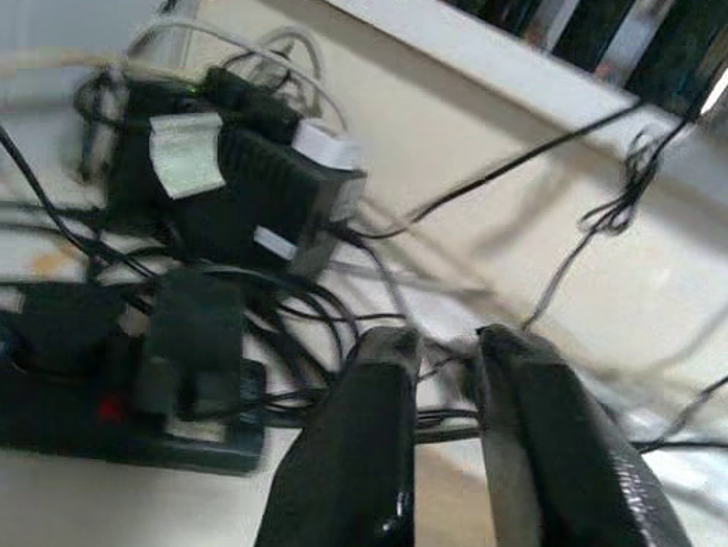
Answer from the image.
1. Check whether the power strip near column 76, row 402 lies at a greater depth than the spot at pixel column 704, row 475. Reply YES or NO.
NO.
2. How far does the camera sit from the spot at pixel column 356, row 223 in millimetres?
497 millimetres.
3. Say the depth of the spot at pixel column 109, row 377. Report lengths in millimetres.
270 millimetres.
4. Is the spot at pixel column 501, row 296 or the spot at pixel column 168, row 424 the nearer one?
The spot at pixel column 168, row 424.
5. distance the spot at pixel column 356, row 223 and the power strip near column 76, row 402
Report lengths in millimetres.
286 millimetres.
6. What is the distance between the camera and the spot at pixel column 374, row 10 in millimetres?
448 millimetres.
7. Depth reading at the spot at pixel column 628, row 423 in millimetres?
443 millimetres.
